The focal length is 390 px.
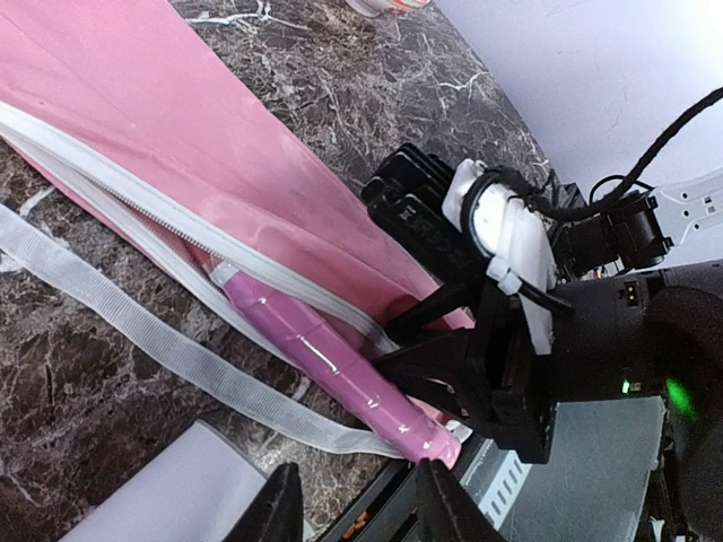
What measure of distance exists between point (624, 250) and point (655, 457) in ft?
1.580

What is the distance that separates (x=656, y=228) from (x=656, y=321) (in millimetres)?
307

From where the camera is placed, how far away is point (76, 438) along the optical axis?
0.422ft

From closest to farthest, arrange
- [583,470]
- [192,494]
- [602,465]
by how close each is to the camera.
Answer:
[192,494]
[583,470]
[602,465]

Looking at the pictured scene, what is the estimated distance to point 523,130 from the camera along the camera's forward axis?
1.726 feet

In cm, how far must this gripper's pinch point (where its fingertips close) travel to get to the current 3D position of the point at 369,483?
13.2

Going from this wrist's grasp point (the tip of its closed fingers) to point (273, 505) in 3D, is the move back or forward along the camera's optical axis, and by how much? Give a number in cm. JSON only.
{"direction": "back", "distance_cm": 2.3}

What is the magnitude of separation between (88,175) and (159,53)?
0.374ft

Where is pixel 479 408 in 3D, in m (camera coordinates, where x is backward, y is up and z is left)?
(-0.157, -0.060, -0.056)

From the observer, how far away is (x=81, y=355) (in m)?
0.142

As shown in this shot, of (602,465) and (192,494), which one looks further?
(602,465)

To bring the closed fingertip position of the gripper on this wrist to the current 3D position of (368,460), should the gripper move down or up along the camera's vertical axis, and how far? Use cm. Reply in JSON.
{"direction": "down", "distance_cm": 5.6}

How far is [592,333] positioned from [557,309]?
0.018 metres

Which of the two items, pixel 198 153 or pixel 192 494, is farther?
pixel 198 153

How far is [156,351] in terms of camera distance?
16.4cm

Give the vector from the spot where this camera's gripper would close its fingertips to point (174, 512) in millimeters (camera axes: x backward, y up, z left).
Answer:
(-13, -28, 63)

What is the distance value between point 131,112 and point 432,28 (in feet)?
1.495

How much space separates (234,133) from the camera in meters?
0.218

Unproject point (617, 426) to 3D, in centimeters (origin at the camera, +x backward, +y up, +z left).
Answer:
(-42.7, -21.6, -37.3)

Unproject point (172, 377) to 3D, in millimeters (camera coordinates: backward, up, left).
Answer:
(-164, -49, 84)

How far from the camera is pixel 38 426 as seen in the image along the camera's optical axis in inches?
4.74

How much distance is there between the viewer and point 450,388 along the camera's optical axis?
0.636ft

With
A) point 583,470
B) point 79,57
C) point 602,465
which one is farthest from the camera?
point 602,465

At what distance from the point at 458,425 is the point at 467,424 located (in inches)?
2.66

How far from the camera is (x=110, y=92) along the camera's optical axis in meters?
0.174

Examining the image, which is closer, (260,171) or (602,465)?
(260,171)

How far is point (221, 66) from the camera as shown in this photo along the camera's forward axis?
0.228 metres
